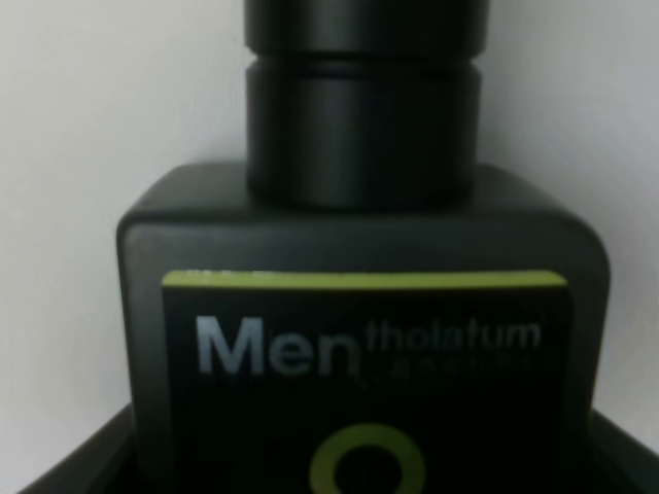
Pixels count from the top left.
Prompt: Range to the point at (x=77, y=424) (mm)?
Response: 133 mm.

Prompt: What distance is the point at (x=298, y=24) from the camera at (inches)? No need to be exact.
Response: 3 in.

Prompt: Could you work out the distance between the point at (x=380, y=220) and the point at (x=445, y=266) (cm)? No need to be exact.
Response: 1 cm.

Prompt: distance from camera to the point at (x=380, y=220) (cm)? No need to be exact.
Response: 8 cm.

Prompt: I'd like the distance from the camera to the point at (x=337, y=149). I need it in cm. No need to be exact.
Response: 8 cm.

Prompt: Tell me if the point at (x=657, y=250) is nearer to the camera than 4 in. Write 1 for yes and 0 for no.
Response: 0

